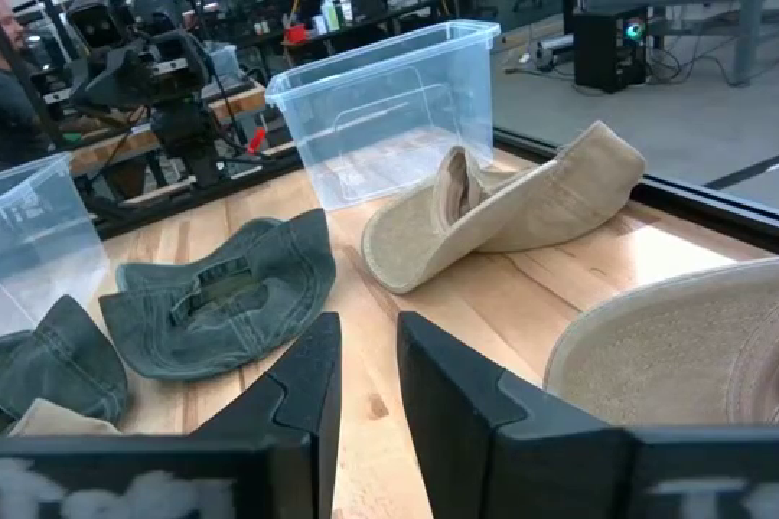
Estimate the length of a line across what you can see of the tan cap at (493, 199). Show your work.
Real size ≈ 22.4 cm
Endpoints: (363, 241), (638, 153)
Size in the image = √((638 − 363)² + (241 − 153)²) = 289 px
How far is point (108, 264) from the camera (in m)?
0.622
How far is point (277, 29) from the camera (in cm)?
414.7
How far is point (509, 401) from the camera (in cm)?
6.5
